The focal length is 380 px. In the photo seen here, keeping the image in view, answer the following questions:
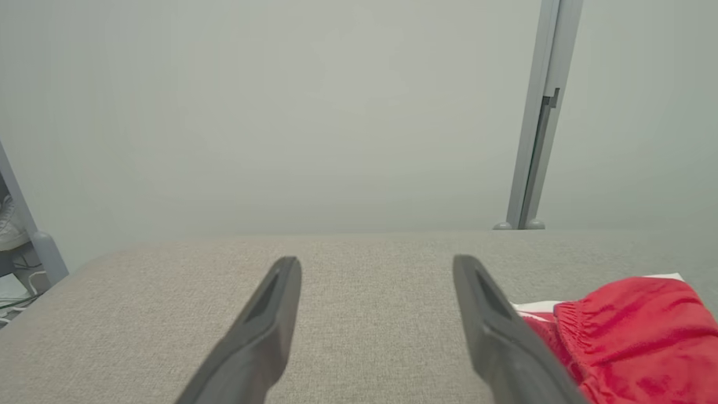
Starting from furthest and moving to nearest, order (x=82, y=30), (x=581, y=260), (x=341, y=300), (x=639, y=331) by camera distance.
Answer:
(x=82, y=30), (x=581, y=260), (x=341, y=300), (x=639, y=331)

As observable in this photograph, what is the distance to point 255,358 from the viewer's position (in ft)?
0.233

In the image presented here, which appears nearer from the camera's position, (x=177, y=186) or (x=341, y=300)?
(x=341, y=300)

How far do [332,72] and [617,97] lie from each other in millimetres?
524

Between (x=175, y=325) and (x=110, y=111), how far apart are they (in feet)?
1.793

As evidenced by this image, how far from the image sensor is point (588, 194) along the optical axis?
767 mm

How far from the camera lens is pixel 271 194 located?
0.773 metres

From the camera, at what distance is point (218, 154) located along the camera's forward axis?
74.4 centimetres

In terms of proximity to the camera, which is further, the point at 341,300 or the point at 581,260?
the point at 581,260

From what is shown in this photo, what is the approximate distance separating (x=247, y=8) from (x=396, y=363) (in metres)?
0.609

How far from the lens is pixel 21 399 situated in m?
0.269

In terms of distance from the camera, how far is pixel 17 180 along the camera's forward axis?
30.36 inches

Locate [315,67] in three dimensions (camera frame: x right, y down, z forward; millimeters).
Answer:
(-72, -229, 685)

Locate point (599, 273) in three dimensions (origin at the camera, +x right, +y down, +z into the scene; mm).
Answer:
(247, 72, 370)

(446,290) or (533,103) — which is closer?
(446,290)

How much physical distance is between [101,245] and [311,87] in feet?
1.818

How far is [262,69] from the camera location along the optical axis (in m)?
0.689

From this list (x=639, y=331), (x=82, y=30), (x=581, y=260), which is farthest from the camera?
(x=82, y=30)

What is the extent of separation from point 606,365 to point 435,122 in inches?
21.89

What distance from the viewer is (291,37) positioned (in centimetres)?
66.8

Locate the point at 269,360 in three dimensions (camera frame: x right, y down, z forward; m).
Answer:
(-0.018, 0.031, 0.075)

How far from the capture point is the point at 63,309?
371mm

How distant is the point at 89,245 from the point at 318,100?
581mm
